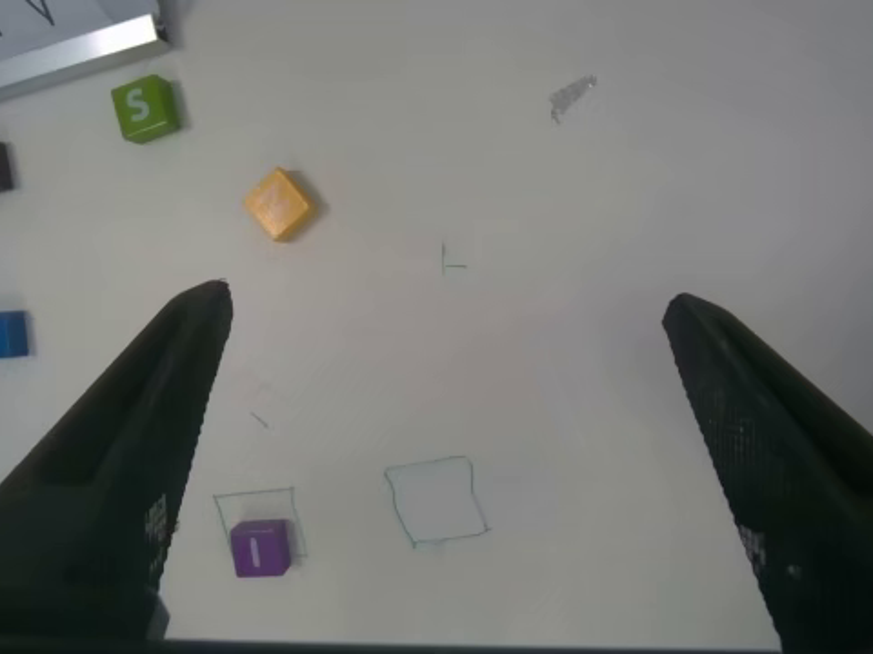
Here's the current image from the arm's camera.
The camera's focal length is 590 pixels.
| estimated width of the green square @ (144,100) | 3.2 cm |
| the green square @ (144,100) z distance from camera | 33.2 cm |
